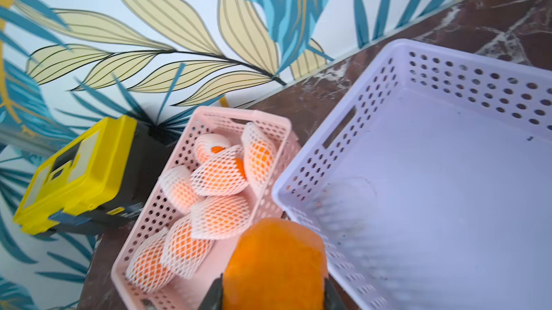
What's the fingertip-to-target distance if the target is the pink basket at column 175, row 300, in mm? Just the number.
410
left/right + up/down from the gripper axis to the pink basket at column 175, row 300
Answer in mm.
left by 171; down by 313
